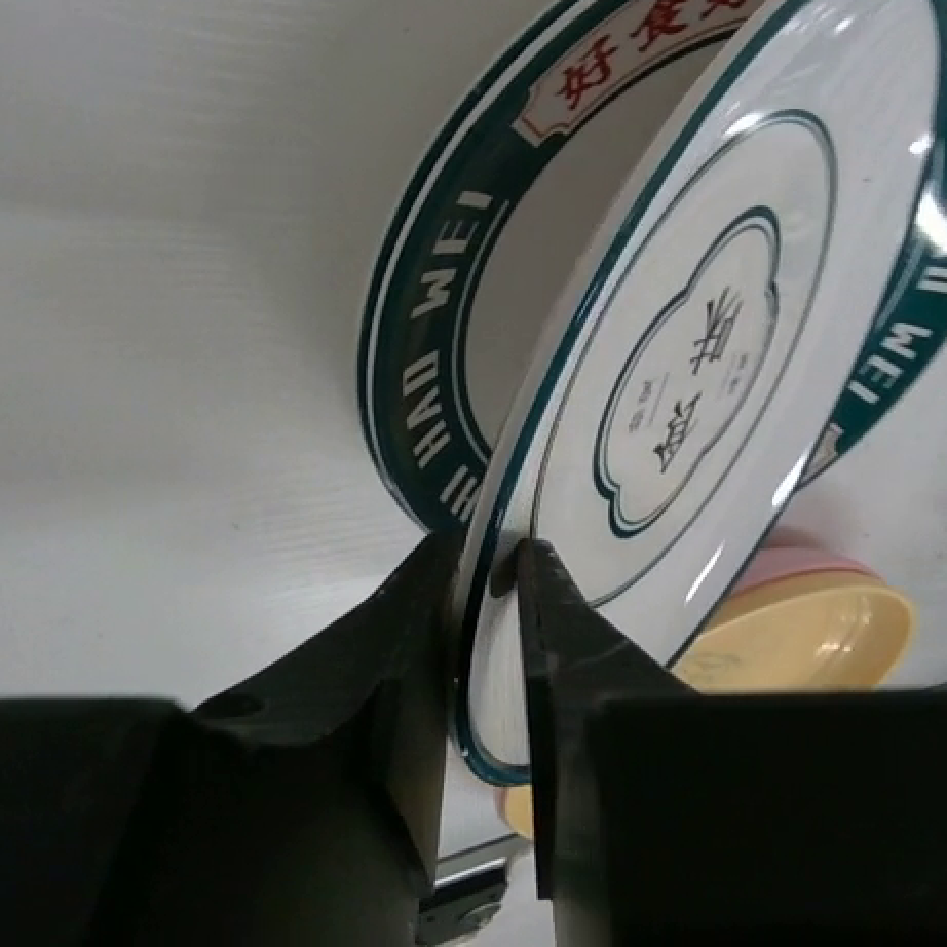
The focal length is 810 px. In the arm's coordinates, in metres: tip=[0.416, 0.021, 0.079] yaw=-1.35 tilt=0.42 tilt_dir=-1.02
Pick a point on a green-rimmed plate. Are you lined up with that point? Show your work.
Green-rimmed plate: pixel (418, 352)
Going straight down, the gripper lands at: (407, 407)
Offset right in the picture ≈ 0.004 m
Offset up in the picture ≈ 0.012 m
Picture right, in the arm's axes = (cos(yaw), sin(yaw)) = (cos(-1.35), sin(-1.35)) = (0.219, -0.976)
Picture up, in the arm's axes = (-sin(yaw), cos(yaw)) = (0.976, 0.219)
Move = offset right × picture right + offset up × picture up = 0.004 × (0.219, -0.976) + 0.012 × (0.976, 0.219) = (0.013, -0.001) m
Target = tip + move = (0.416, 0.021) + (0.013, -0.001) = (0.429, 0.020) m
Length of the move = √(0.013² + (-0.001)²) = 0.013 m
Lined up (within 0.02 m)? 0.013 < 0.02, so yes
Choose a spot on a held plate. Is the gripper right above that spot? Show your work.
Held plate: pixel (715, 352)
Going straight down, the gripper lands at: (407, 407)
Offset right in the picture ≈ 0.067 m
Offset up in the picture ≈ 0.007 m
Picture right, in the arm's axes = (cos(yaw), sin(yaw)) = (cos(-1.35), sin(-1.35)) = (0.219, -0.976)
Picture up, in the arm's axes = (-sin(yaw), cos(yaw)) = (0.976, 0.219)
Move = offset right × picture right + offset up × picture up = 0.067 × (0.219, -0.976) + 0.007 × (0.976, 0.219) = (0.022, -0.064) m
Target = tip + move = (0.416, 0.021) + (0.022, -0.064) = (0.438, -0.043) m
Length of the move = √(0.022² + (-0.064)²) = 0.068 m
Lined up (within 0.02 m)? 0.068 ≥ 0.02, so no
